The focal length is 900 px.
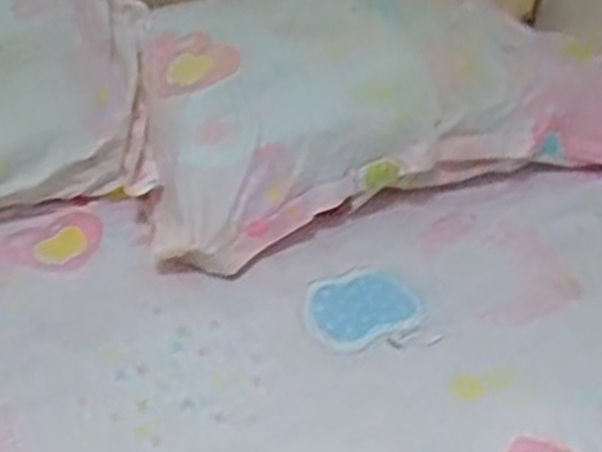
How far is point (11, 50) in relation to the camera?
0.986 meters

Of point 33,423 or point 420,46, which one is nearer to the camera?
point 33,423

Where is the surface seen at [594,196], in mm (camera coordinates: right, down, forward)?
(371, -36, 1158)

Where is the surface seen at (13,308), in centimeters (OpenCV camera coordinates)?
(-27.7, 8.0, 85.5)

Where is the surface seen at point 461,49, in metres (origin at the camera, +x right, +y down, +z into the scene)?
(0.200, -0.220, 1.138)

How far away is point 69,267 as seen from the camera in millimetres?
943

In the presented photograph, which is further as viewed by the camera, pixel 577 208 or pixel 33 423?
pixel 577 208

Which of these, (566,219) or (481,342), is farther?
(566,219)

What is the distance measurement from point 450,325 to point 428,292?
0.162 feet

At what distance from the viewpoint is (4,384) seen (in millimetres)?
771

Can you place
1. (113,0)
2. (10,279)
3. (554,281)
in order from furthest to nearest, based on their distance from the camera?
(113,0), (554,281), (10,279)

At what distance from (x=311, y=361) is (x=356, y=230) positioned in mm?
220

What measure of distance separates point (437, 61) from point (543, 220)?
0.754 feet

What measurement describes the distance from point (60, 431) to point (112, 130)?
40.8 centimetres

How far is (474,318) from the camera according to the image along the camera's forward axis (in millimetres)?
924

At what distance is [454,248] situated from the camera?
39.78 inches

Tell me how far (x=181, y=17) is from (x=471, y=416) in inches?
23.57

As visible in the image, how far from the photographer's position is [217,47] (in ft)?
3.438

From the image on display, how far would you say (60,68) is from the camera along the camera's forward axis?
3.338ft

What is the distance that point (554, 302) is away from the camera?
967 millimetres

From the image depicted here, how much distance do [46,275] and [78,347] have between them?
127 millimetres

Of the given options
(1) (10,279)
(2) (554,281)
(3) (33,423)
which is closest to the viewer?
(3) (33,423)

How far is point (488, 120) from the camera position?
1.101 m
